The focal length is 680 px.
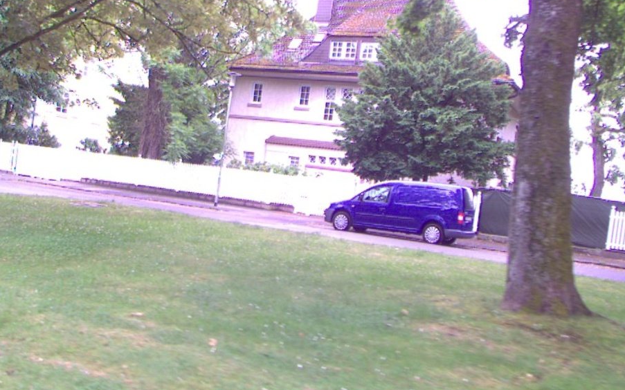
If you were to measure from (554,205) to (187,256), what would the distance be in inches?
223

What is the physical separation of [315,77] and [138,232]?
23.4m

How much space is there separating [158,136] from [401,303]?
87.9 ft

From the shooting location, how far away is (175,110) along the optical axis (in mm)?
33373

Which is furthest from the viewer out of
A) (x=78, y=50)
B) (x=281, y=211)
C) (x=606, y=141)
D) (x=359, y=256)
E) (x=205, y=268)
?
(x=606, y=141)

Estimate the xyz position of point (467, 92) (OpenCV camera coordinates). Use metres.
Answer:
(5.63, -3.59, 25.19)

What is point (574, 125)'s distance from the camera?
754 cm

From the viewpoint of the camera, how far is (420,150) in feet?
86.0

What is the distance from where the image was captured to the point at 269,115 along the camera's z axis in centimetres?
3732

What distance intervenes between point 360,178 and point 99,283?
20.4 m

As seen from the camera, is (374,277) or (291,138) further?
(291,138)

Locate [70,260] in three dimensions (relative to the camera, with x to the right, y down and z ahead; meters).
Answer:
(-3.49, 0.91, 9.72)

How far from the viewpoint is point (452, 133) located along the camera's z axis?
24.4 metres

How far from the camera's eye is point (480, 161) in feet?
83.8

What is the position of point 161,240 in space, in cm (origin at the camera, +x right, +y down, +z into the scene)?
(-274, 81, 1233)

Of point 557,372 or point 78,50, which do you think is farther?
point 78,50

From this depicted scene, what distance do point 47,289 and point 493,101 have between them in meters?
20.7

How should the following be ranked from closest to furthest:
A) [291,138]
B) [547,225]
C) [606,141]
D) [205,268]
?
1. [547,225]
2. [205,268]
3. [291,138]
4. [606,141]

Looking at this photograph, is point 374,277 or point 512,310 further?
point 374,277

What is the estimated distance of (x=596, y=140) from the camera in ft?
135

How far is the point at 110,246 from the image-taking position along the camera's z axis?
11085 millimetres

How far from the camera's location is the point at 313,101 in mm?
36192

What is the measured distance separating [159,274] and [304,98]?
28247 mm
